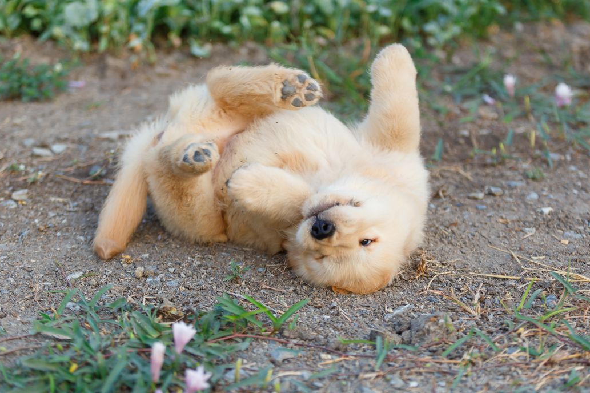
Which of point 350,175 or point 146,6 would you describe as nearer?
point 350,175

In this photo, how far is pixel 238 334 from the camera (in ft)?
8.64

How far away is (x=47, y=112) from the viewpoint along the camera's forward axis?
480 cm

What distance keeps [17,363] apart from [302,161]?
160 centimetres

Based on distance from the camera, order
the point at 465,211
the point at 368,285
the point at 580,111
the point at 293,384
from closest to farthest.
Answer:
the point at 293,384 → the point at 368,285 → the point at 465,211 → the point at 580,111

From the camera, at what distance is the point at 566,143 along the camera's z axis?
454cm

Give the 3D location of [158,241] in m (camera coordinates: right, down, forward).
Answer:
(-0.70, 0.23, 3.55)

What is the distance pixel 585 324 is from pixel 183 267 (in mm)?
1789

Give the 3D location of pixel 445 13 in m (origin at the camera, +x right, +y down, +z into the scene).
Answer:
(1.28, -1.56, 5.84)

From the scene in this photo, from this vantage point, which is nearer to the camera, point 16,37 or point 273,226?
point 273,226

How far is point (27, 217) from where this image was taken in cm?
372

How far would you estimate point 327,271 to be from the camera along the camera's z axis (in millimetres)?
3085

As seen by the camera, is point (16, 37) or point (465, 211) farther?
point (16, 37)

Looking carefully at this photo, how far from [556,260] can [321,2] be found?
2952 mm

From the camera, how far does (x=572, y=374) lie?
2391mm

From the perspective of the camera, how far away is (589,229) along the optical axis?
3.59 m

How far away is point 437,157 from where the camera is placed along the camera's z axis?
14.1ft

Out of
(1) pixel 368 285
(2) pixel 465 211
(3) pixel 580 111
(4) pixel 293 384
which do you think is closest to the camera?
(4) pixel 293 384

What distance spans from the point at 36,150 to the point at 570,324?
3206 mm

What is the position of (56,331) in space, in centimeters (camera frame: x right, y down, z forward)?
(-87, 49, 253)

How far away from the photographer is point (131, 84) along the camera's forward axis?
5.24 m

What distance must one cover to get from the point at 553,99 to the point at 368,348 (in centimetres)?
321

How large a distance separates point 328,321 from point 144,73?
319 cm
